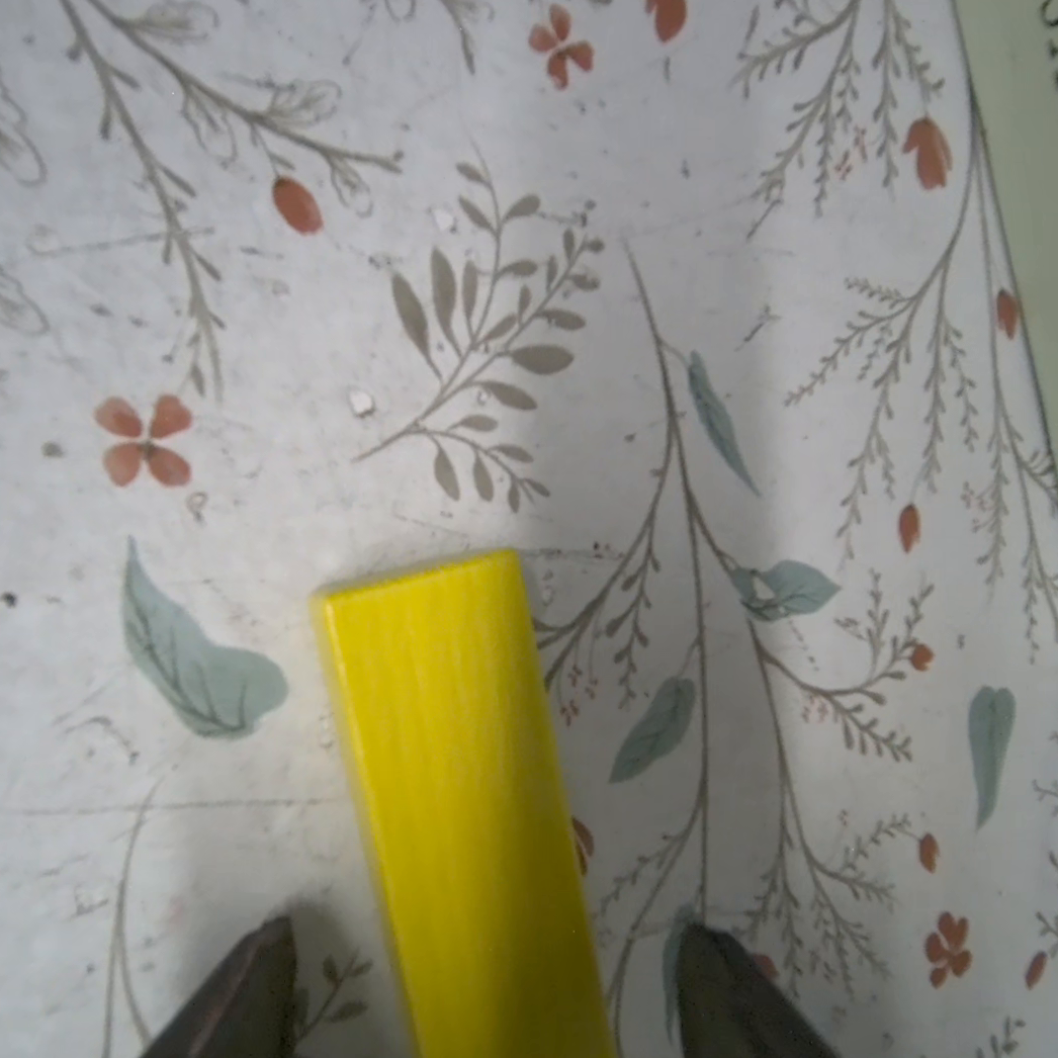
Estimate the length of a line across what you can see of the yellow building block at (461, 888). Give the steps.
Real span ≈ 2.9 cm
Edge pixels: (381, 906), (580, 864)
Span in the image = √((580 − 381)² + (906 − 864)²) = 203 px
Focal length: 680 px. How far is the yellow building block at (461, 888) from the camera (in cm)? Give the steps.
Depth = focal length × real span / span in the image = 680 × 2.9 / 203 = 9.7 cm
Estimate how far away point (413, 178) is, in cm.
10.6
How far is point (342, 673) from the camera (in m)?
0.087
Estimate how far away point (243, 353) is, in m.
0.096
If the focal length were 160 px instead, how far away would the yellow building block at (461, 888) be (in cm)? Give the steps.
Depth = focal length × real span / span in the image = 160 × 2.9 / 203 = 2.3 cm
